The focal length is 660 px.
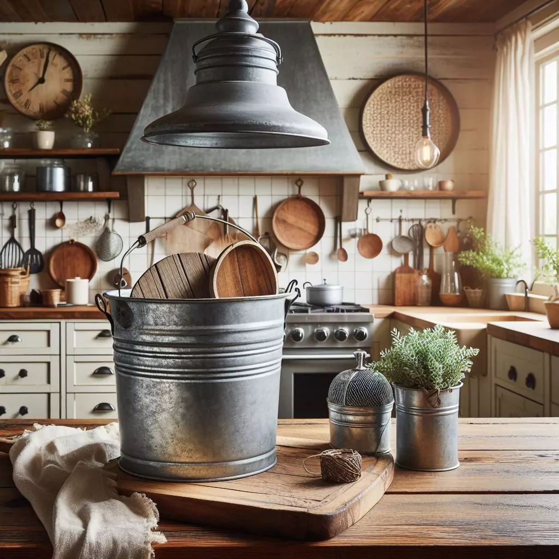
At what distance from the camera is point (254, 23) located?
1.35 meters

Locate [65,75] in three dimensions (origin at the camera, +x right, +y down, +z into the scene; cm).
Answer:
(-138, -132, 428)

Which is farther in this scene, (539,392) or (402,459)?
(539,392)

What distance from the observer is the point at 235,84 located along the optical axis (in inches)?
50.8

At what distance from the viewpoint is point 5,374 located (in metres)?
3.77

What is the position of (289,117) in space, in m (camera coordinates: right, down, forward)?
(0.02, -0.31, 1.26)

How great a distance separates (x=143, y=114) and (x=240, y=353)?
10.3 feet

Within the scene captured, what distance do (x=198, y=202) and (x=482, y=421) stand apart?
120 inches

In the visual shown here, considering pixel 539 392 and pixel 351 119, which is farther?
pixel 351 119

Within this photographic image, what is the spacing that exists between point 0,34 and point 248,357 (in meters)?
4.00

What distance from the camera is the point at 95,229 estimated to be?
4332mm

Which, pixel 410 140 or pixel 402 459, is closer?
pixel 402 459

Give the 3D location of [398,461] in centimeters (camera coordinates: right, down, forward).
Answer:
(22, 34, 125)

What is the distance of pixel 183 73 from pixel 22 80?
1109mm

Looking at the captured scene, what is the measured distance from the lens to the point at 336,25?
14.3 feet

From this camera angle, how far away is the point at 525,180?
3.88 meters

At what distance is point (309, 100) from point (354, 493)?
3.30 m

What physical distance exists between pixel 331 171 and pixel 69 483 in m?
3.11

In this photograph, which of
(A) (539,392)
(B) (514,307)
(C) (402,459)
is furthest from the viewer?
(B) (514,307)

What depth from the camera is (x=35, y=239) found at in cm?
432

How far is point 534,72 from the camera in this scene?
402cm

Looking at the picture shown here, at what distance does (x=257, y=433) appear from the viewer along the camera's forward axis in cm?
115

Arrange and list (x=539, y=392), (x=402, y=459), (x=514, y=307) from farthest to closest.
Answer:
(x=514, y=307) > (x=539, y=392) > (x=402, y=459)
